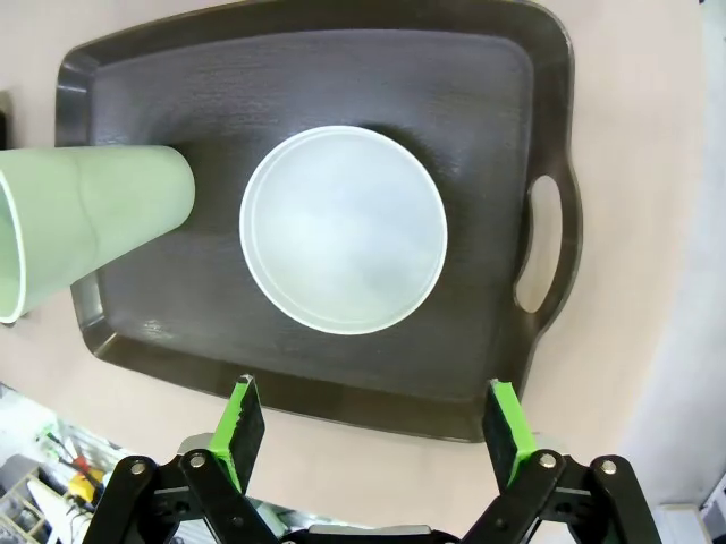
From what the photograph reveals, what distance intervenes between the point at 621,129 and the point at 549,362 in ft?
0.555

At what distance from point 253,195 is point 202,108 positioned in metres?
0.100

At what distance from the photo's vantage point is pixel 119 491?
0.259 ft

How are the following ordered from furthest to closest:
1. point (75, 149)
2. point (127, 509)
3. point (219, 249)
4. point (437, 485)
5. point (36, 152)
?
1. point (437, 485)
2. point (219, 249)
3. point (75, 149)
4. point (36, 152)
5. point (127, 509)

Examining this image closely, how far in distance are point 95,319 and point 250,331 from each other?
0.568ft

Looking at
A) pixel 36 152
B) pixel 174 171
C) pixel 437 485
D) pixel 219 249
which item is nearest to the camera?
pixel 36 152

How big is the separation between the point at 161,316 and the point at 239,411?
0.831 ft

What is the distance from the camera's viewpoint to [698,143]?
0.202 metres

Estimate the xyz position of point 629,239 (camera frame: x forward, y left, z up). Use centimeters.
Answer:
(23.6, -17.7, 2.6)

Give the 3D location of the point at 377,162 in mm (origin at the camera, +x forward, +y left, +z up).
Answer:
(247, -7, 71)

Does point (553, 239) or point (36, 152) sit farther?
point (553, 239)

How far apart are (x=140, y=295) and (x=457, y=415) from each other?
28.4 centimetres

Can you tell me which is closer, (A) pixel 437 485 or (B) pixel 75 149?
(B) pixel 75 149

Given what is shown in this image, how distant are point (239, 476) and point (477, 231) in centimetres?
20.1

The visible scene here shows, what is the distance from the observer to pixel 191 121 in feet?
0.873

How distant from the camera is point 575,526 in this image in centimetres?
8.5

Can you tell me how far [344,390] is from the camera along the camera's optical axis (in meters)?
0.309

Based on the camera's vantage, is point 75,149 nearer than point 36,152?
No

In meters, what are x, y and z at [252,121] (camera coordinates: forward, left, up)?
(0.256, 0.076, 0.105)

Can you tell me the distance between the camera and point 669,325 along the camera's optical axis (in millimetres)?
1118

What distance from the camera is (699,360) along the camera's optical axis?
112.2cm

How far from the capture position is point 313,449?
34.6 cm

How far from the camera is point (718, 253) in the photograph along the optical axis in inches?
39.50
